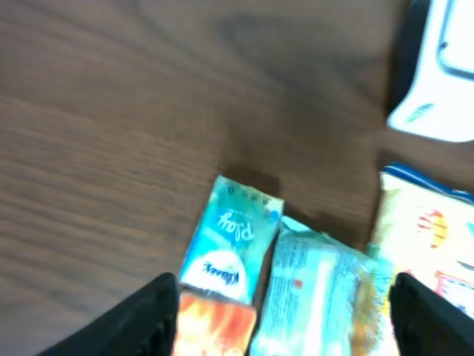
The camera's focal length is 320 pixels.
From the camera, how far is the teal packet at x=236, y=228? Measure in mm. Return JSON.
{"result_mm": 216}

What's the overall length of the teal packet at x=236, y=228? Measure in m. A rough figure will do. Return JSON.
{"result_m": 0.07}

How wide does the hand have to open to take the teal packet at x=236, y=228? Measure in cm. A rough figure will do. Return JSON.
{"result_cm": 5}

